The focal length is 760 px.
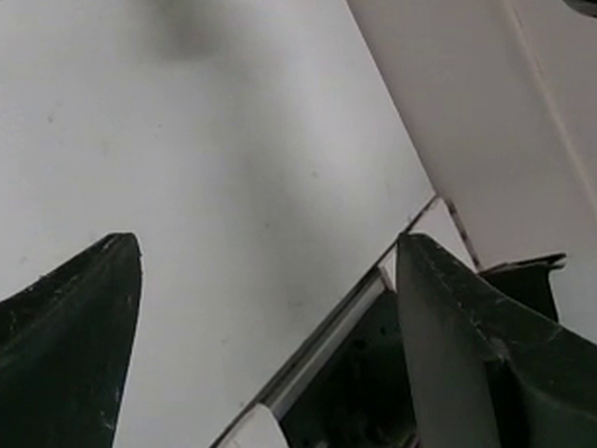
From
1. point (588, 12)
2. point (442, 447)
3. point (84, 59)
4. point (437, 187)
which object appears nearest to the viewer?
point (442, 447)

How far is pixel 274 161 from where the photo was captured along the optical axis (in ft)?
1.688

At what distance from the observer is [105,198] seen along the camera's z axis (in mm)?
367

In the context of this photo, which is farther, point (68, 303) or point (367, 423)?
point (367, 423)

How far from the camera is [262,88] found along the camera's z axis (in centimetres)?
53.5

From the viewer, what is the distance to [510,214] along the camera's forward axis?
753 millimetres

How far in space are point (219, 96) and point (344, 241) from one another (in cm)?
14.7

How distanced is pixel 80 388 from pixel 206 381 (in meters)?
0.283

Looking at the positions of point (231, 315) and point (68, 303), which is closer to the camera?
point (68, 303)

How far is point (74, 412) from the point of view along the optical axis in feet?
0.356

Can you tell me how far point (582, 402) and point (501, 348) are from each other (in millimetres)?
22

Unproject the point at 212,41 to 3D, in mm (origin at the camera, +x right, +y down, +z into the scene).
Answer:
(-57, -121, 497)

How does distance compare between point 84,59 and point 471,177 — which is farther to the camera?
point 471,177

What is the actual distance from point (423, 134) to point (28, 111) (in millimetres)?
487

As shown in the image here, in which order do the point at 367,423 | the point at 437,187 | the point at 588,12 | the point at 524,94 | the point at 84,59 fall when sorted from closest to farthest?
the point at 84,59, the point at 588,12, the point at 367,423, the point at 524,94, the point at 437,187

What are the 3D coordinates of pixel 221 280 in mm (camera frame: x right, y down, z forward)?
(-42, 31, 423)

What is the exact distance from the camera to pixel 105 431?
12.7cm

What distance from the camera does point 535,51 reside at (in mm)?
693

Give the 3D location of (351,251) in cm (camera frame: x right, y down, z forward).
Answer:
(3.9, 1.9, 56.7)

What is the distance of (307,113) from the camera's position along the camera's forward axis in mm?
579

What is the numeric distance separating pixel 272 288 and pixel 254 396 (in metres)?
0.073

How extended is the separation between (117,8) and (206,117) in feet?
0.276

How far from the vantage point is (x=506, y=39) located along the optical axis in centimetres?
69.9
